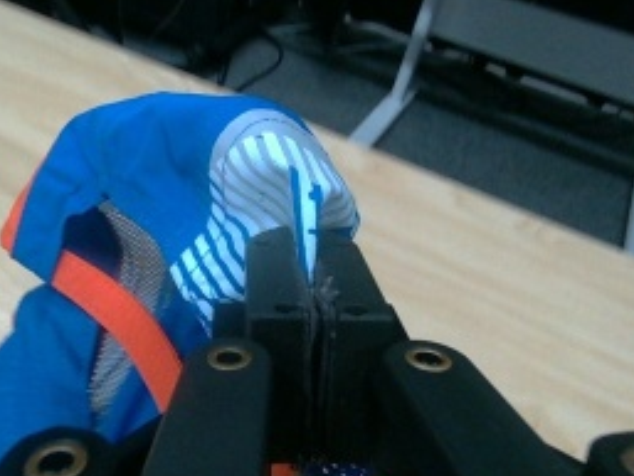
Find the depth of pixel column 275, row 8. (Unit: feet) 6.5 feet
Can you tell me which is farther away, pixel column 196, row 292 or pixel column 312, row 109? pixel column 312, row 109
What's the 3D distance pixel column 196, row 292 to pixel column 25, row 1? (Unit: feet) 5.3 feet
